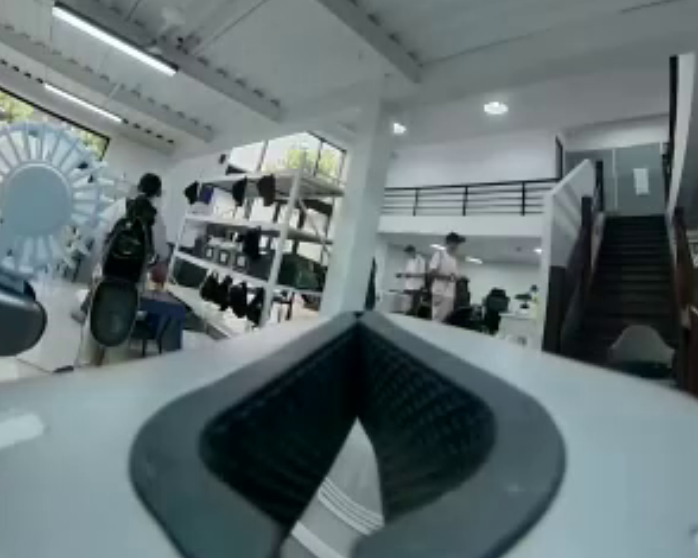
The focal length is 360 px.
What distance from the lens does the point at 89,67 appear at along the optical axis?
3.507m

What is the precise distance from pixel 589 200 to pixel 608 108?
2.688m

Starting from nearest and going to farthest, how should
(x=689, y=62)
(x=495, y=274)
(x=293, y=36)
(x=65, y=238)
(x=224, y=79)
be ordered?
(x=65, y=238)
(x=689, y=62)
(x=293, y=36)
(x=224, y=79)
(x=495, y=274)

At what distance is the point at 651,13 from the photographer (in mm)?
1227

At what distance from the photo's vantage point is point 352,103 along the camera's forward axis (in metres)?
2.850

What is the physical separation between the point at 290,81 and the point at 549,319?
11.486 ft

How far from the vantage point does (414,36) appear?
2055 mm

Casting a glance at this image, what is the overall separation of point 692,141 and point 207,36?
14.572ft

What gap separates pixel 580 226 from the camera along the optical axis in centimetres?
466.4

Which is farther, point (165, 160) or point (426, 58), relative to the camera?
point (165, 160)

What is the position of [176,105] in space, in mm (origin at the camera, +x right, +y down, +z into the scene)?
(-2453, -2222, 4268)

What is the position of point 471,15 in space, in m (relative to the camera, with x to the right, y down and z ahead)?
(0.787, -1.586, 1.721)

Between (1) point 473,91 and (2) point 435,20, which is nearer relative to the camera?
(2) point 435,20

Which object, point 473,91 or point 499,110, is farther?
point 499,110

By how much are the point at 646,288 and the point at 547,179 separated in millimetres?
3389

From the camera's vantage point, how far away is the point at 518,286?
7.960 metres

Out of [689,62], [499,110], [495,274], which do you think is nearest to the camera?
[689,62]

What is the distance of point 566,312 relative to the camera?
362.0 cm

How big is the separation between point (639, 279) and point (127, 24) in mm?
7014

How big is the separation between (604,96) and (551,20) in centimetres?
584.9

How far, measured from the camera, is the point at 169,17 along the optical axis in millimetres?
1880

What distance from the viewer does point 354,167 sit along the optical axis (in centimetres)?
270.6

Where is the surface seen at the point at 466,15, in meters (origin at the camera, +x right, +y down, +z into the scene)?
(0.758, -1.592, 1.730)
